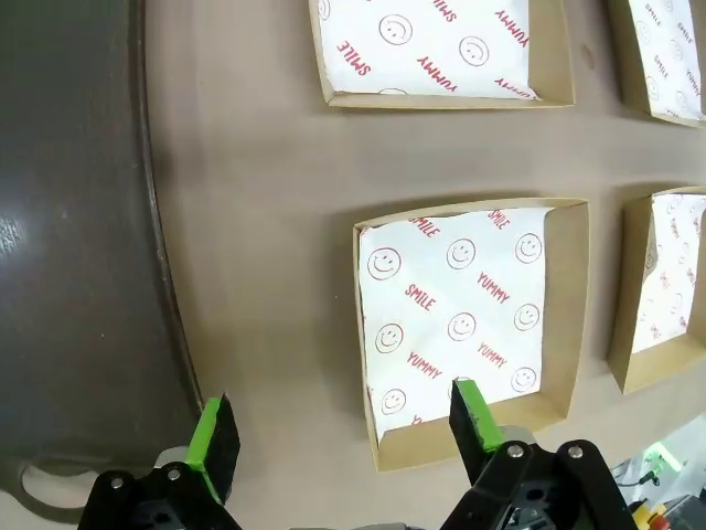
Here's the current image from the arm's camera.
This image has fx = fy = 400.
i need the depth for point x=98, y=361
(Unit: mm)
196 millimeters
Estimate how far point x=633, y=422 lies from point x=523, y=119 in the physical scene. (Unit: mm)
290 millimeters
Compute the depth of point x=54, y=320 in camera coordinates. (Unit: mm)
187 millimeters
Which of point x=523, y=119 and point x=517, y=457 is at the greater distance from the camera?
point x=523, y=119
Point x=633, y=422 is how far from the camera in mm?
286 millimeters
